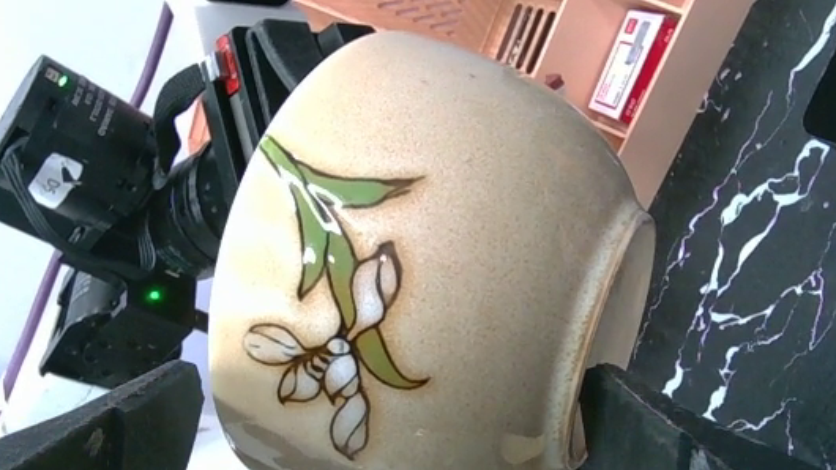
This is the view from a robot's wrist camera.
(1) Would you say the beige bowl seen at 437,257 is less than 10 centimetres from the gripper's fingertips?
1) No
2) Yes
Solution: 2
